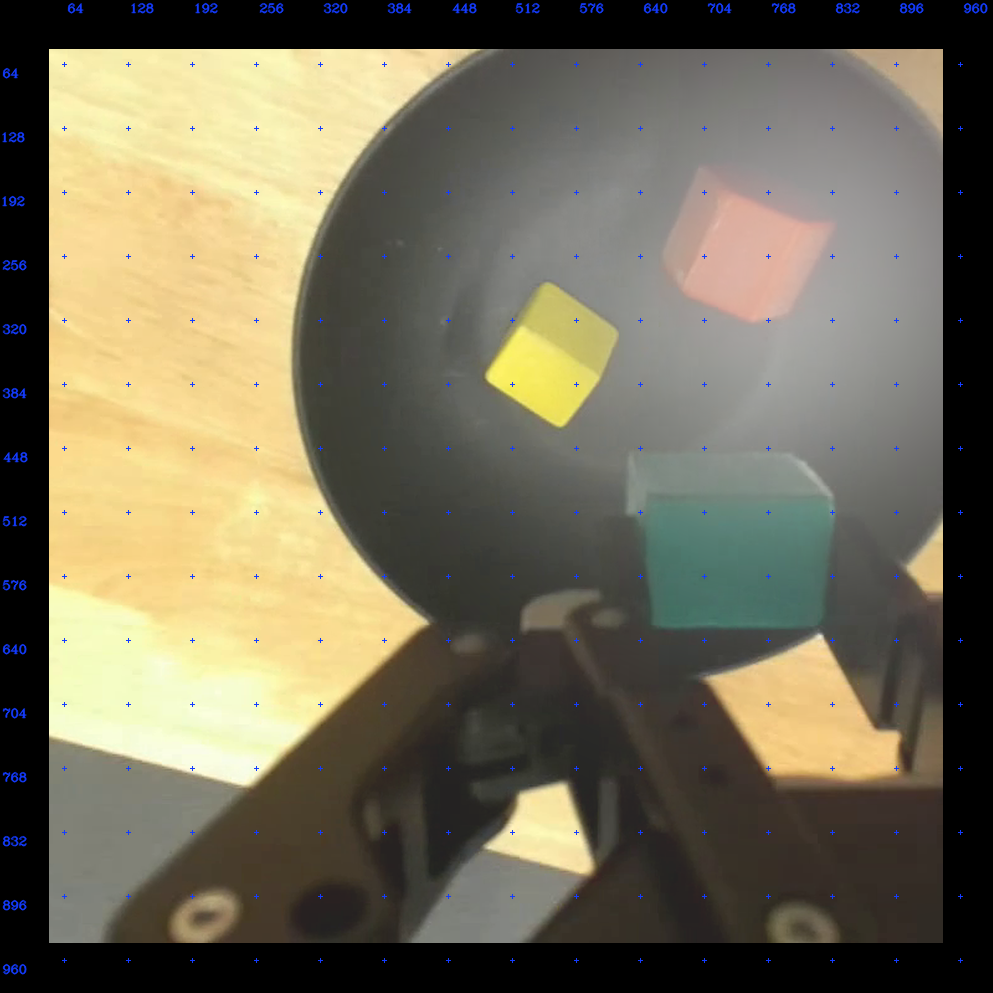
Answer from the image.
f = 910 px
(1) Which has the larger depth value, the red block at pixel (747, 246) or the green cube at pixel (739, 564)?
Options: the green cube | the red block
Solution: the red block
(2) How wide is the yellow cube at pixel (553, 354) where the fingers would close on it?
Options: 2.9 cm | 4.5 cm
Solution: 2.9 cm
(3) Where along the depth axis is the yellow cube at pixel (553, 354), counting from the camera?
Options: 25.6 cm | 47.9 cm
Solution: 25.6 cm
